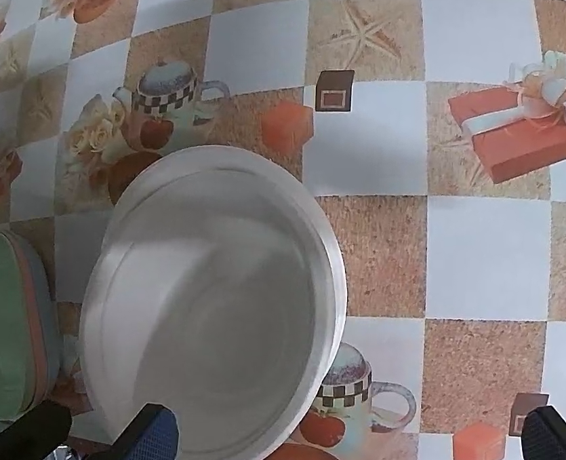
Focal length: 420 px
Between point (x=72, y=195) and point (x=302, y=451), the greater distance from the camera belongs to point (x=72, y=195).
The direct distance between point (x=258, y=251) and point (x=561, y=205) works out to 0.17 m.
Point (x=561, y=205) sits 0.19 m from the camera.
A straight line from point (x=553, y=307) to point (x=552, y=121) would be 0.10 m long.
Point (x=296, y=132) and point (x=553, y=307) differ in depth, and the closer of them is point (x=553, y=307).
